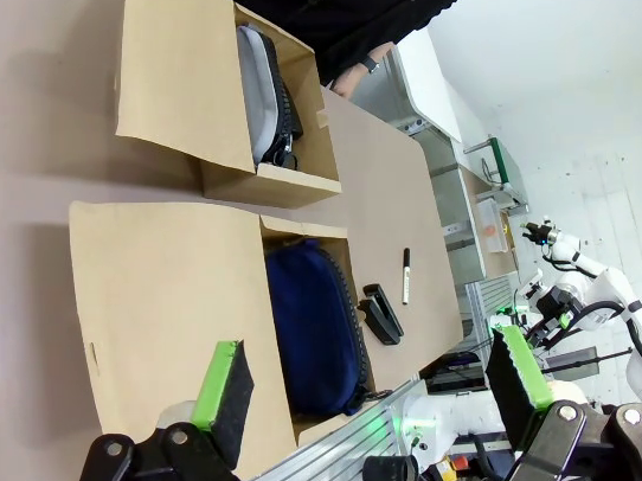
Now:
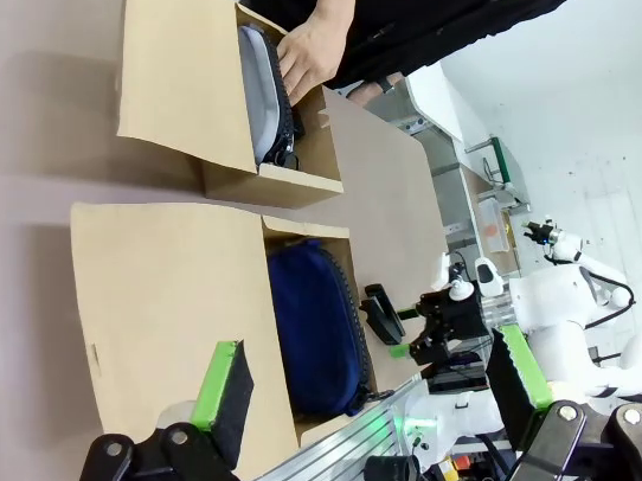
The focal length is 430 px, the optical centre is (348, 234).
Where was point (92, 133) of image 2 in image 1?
[92, 132]
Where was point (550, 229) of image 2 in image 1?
[548, 229]
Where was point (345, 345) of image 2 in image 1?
[343, 345]
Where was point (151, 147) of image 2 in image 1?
[150, 147]
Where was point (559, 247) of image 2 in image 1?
[558, 247]
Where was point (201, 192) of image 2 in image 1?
[200, 192]
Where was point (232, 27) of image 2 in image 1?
[231, 27]
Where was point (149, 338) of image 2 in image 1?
[148, 337]
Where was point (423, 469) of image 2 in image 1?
[421, 469]
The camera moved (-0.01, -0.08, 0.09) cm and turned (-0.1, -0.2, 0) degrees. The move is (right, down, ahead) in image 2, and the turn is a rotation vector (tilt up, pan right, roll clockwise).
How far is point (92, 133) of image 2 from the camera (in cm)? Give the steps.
In image 1: (92, 132)
Lens distortion: too large to triangulate
Depth by eye ≈ 37.1 cm
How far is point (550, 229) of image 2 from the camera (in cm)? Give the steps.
In image 1: (548, 229)
Lens distortion: too large to triangulate
Depth by eye ≈ 207.2 cm
